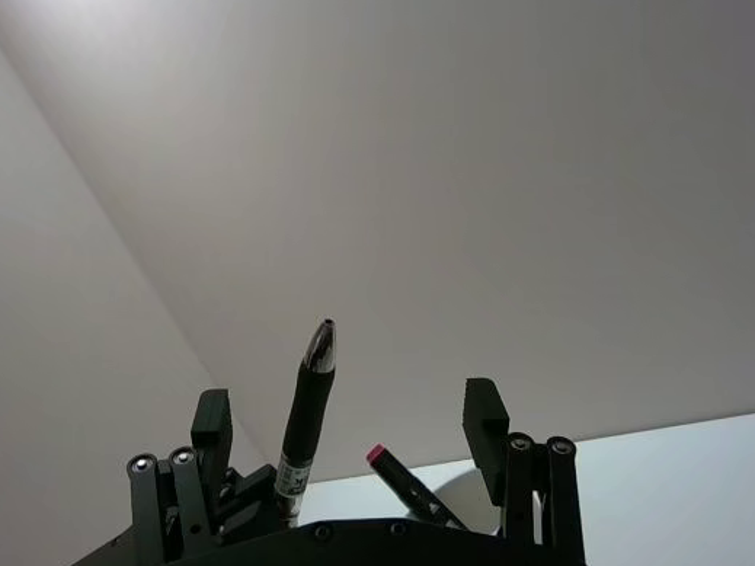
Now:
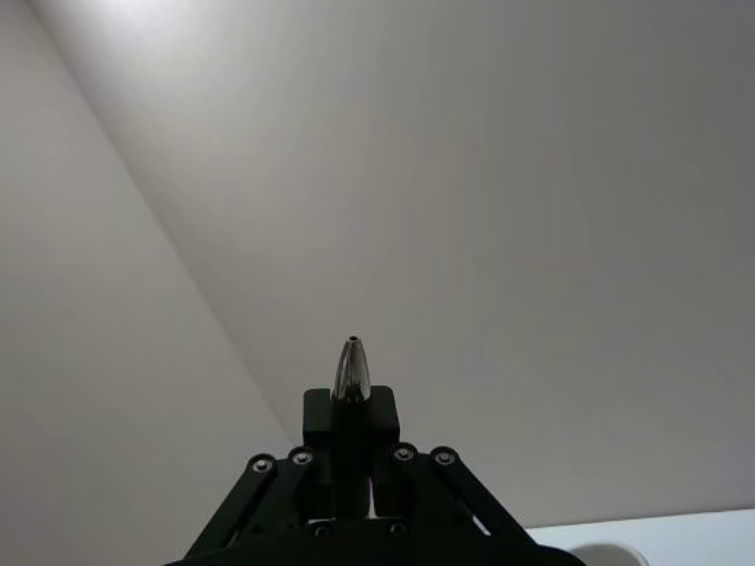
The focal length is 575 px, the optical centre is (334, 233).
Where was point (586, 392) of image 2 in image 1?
[492, 337]
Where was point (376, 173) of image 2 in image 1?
[306, 136]
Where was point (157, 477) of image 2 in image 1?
[91, 431]
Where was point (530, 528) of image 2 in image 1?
[442, 459]
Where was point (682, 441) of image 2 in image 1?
[570, 377]
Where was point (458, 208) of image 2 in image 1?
[383, 171]
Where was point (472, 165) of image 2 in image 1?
[395, 131]
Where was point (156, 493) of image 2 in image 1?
[90, 446]
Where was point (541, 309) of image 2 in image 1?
[455, 264]
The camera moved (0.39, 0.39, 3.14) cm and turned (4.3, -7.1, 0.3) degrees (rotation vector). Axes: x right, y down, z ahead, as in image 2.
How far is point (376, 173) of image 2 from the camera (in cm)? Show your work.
In image 1: (306, 136)
Lens distortion: small
Without the rotation = (306, 136) rotated by (-4.3, 7.1, -0.3) degrees = (377, 180)
Disparity in y = 180 − 173 = 7 px, too small to triangulate
Depth ≈ 57.8 cm
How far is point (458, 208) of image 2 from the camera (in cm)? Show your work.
In image 1: (383, 171)
Lens distortion: small
Without the rotation = (383, 171) rotated by (-4.3, 7.1, -0.3) degrees = (455, 213)
Disparity in y = 213 − 208 = 5 px, too small to triangulate
Depth ≈ 51.7 cm
